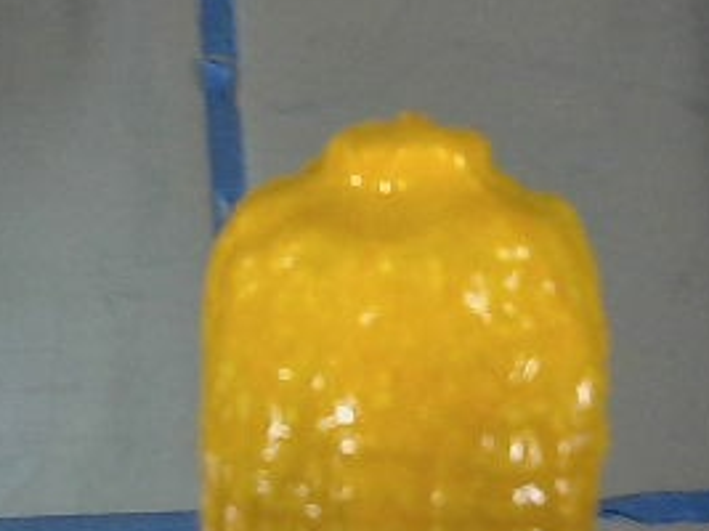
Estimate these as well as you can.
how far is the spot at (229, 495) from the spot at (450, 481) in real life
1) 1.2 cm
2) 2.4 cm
2
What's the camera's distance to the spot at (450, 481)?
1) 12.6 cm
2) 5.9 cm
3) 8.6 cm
1
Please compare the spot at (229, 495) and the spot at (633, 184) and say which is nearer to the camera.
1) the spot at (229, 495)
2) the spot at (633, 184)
1
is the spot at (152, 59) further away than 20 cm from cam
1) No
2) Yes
2
